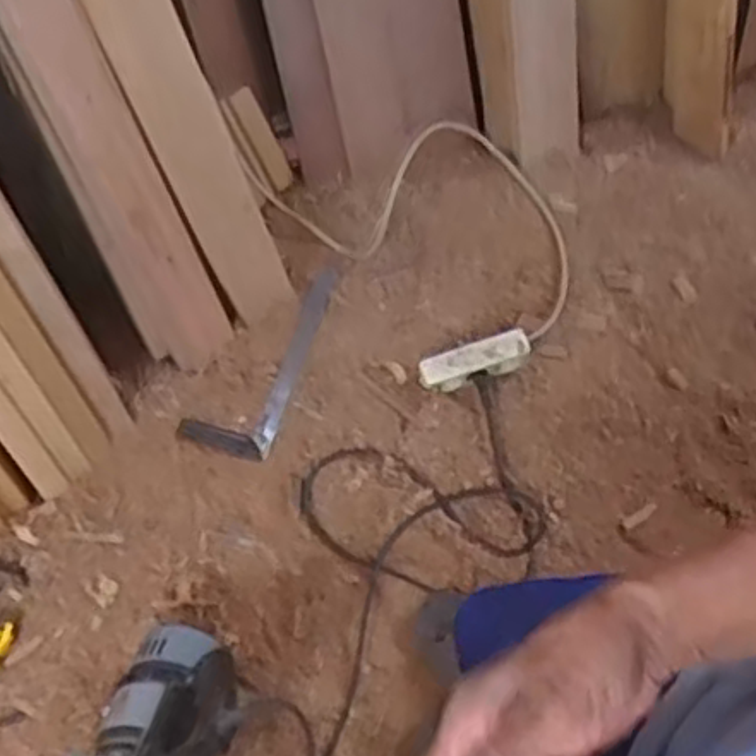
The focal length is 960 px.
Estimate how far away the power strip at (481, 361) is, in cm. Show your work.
Edges: (419, 380), (531, 344)
Actual size ≈ 16.7 cm
Size in the image = sqrt((531 - 419)^2 + (380 - 344)^2) = 118 px
Distance = focal length * actual size / size in the image = 960 * 16.7 / 118 = 135.9 cm
